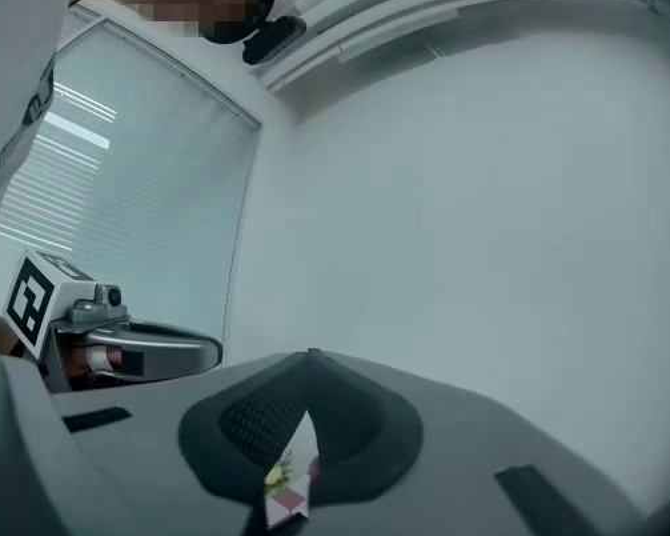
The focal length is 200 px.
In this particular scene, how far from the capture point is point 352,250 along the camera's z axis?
80.2cm

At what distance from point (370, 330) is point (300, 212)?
0.643 metres

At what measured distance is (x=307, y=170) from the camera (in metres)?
1.023

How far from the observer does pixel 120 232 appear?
0.455m

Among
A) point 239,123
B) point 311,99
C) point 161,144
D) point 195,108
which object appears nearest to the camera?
point 161,144

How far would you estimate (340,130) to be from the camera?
97.2cm

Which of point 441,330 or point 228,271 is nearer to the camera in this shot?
point 441,330

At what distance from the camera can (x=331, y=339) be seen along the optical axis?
0.772 meters

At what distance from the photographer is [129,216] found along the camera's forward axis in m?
0.477

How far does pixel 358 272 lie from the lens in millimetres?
772

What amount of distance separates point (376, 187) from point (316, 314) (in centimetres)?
58.4

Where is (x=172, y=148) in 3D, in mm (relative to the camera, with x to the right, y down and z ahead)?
(-656, -483, 577)

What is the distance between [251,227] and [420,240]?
740 mm

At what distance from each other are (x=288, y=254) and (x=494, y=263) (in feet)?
2.724

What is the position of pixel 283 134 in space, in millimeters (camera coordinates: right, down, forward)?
(-310, -841, 1071)

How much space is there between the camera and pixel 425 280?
65.1cm

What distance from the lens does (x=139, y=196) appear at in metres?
0.498

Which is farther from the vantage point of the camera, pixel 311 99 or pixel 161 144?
pixel 311 99

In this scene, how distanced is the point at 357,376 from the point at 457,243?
67.6cm

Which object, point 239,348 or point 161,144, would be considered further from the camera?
point 239,348

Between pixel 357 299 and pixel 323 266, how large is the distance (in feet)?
0.686

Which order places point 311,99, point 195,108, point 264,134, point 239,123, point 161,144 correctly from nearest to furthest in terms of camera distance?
1. point 161,144
2. point 195,108
3. point 239,123
4. point 264,134
5. point 311,99

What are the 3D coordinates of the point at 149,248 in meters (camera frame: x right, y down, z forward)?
(-0.664, -0.057, 0.546)
